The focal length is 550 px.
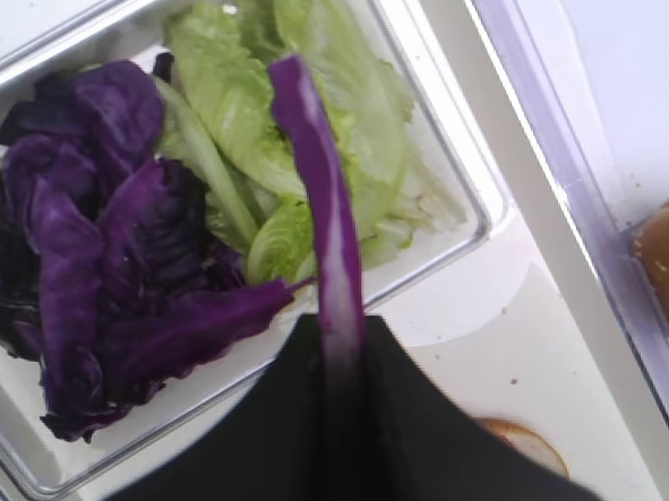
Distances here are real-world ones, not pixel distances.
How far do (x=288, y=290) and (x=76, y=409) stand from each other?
90 millimetres

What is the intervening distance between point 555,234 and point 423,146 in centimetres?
9.0

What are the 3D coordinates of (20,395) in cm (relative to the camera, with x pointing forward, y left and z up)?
(24.1, 13.3, -6.1)

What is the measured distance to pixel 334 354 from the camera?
102 mm

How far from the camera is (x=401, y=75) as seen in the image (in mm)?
193

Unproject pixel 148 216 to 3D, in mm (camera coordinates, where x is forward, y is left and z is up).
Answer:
(202, 67, 12)

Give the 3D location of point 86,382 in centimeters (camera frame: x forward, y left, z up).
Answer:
(20.9, 9.1, -4.9)

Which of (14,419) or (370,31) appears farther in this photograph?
(14,419)

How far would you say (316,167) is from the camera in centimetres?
10.2

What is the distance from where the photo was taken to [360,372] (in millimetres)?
101

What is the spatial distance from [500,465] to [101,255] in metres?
0.171

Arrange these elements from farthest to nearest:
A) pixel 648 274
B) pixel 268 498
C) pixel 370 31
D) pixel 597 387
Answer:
pixel 597 387
pixel 648 274
pixel 370 31
pixel 268 498

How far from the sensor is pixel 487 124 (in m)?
0.225

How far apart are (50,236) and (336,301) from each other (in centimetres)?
13.9

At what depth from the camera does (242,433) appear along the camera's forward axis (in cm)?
7.4

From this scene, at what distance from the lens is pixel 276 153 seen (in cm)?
20.1

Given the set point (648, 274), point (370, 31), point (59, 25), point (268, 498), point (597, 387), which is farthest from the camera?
point (597, 387)

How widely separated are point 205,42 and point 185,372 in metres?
0.123

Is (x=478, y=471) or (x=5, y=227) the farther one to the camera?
(x=5, y=227)

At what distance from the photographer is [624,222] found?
0.253 m

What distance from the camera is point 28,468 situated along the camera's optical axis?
0.813 ft

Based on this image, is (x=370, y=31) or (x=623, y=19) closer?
(x=370, y=31)
